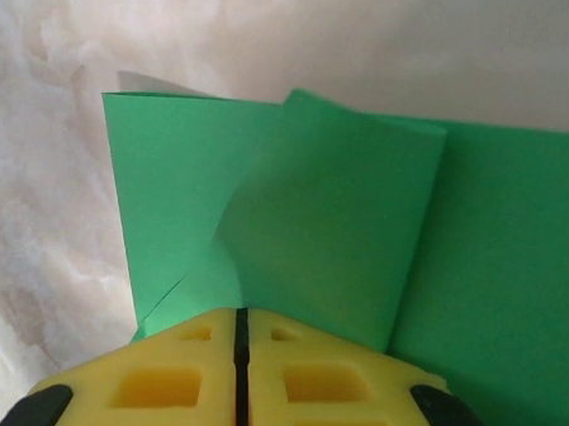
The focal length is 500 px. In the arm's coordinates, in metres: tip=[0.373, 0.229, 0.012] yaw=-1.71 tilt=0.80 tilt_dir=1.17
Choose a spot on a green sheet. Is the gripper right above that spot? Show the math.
Green sheet: pixel (525, 297)
Where the gripper would land: (253, 327)
Offset right in the picture ≈ 0.043 m
Offset up in the picture ≈ 0.024 m
Picture right, in the arm's axes = (cos(yaw), sin(yaw)) = (cos(-1.71), sin(-1.71)) = (-0.139, -0.990)
Picture up, in the arm's axes = (-sin(yaw), cos(yaw)) = (0.990, -0.139)
Move = offset right * picture right + offset up * picture up = 0.043 * (-0.139, -0.990) + 0.024 * (0.990, -0.139) = (0.018, -0.046) m
Target = tip + move = (0.373, 0.229) + (0.018, -0.046) = (0.391, 0.183) m
Distance to move = sqrt(0.018^2 + (-0.046)^2) = 0.049 m
Lined up (within 0.02 m)? 0.049 >= 0.02, so no
